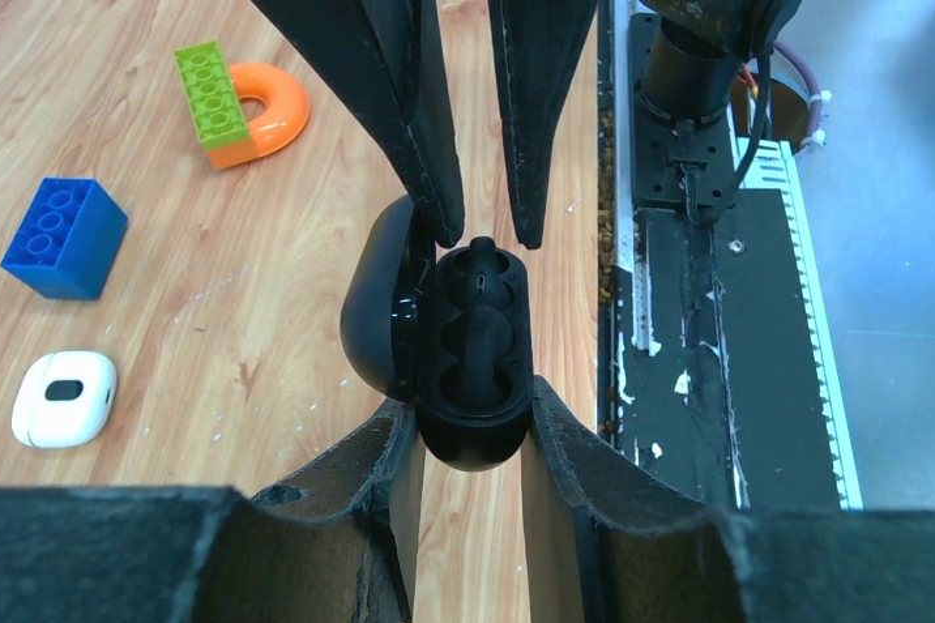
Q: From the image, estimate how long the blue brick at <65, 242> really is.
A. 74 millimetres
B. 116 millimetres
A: A.
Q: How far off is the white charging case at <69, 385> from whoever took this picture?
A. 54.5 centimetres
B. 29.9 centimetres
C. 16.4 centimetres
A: B.
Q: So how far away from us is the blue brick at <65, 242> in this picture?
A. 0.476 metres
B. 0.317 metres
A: B.
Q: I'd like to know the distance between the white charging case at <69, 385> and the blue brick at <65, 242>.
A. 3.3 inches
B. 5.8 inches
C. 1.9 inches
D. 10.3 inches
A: A.
